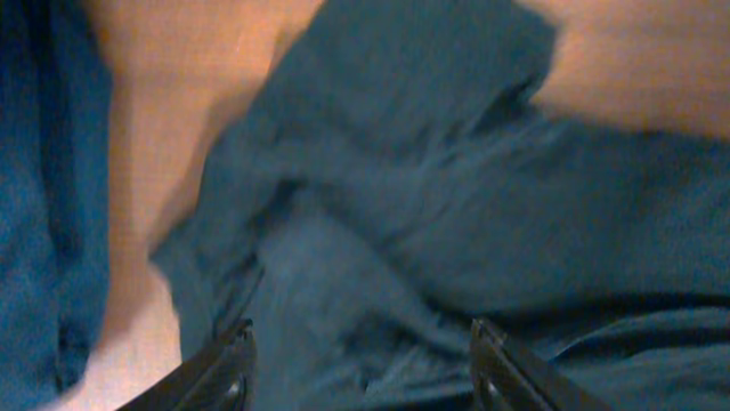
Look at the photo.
If this photo were rotated a quarter turn anticlockwise, which part would the black fabric at (54,75) end up in, top or bottom?
bottom
If the black fabric at (54,75) were slid sideways to the nearer side edge of the photo, which edge would it reach, right or left?
left
